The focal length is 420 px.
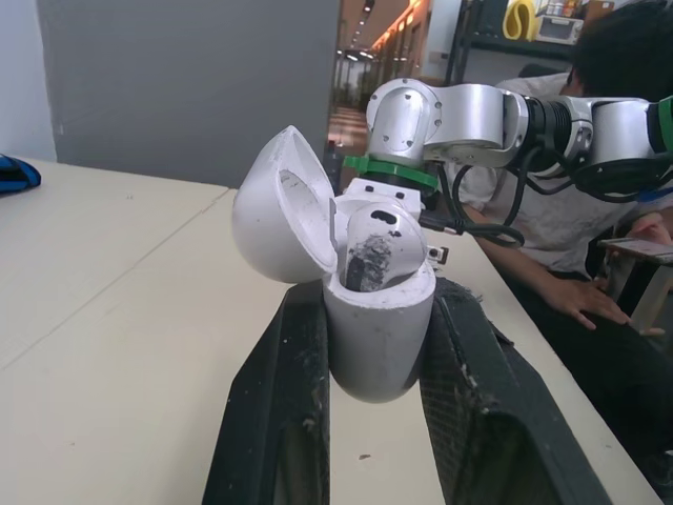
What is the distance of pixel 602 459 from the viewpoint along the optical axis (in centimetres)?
25.4

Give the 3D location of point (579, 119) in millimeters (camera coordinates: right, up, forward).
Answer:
(195, 108, 330)

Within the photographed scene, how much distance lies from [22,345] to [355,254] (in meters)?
0.303

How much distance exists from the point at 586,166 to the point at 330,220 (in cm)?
33.5

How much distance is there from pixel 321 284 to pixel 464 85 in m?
0.292

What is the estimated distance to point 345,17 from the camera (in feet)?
2.651

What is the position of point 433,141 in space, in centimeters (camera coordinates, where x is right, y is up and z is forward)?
(7.5, 8.7, 32.3)

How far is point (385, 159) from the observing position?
323 millimetres

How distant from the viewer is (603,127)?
330mm

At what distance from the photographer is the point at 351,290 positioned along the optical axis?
7.2 cm

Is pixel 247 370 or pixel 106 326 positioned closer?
pixel 247 370

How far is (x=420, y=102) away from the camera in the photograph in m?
0.321

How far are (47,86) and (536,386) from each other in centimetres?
98.3

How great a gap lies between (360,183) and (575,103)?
0.616ft

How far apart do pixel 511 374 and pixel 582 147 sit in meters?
0.336

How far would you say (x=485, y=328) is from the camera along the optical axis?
0.068m

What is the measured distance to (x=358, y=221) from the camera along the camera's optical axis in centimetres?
7.7

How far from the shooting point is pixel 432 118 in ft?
1.061

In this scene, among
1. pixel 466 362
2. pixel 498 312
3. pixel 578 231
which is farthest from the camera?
pixel 578 231

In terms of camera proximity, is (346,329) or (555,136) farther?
(555,136)

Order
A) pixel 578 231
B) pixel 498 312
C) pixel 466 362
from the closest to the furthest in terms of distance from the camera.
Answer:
1. pixel 466 362
2. pixel 498 312
3. pixel 578 231

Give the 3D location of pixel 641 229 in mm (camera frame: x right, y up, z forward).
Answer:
(725, 58, 980)

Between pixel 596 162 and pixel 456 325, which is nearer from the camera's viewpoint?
pixel 456 325
